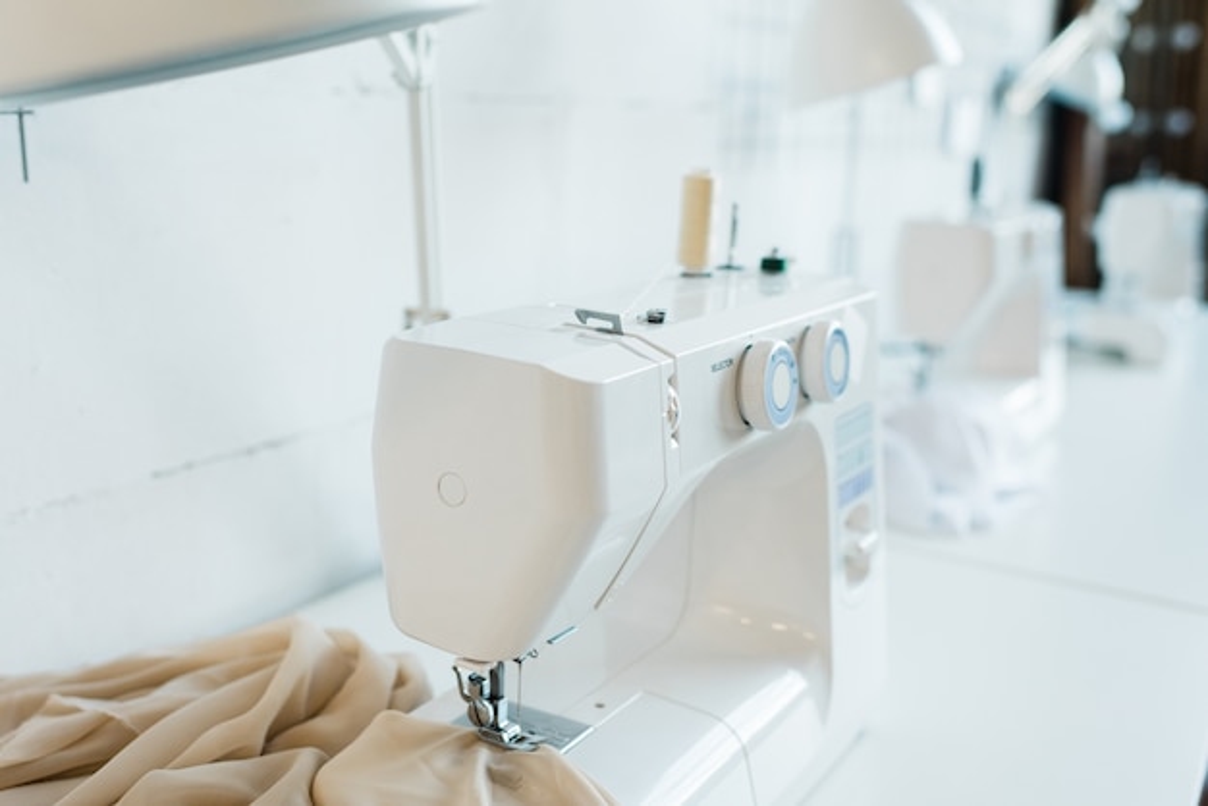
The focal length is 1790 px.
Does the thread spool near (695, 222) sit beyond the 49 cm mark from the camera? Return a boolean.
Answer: true
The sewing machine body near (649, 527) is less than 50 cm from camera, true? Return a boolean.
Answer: false
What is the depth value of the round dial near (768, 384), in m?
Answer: The z-distance from the camera to the round dial near (768, 384) is 0.93 m.
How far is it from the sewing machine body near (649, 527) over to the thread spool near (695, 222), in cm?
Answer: The direct distance between the sewing machine body near (649, 527) and the thread spool near (695, 222) works out to 23 cm.
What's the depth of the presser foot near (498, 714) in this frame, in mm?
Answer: In this image, the depth of the presser foot near (498, 714) is roughly 899 mm.
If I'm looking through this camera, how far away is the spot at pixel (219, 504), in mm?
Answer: The spot at pixel (219, 504) lies at roughly 1155 mm from the camera.
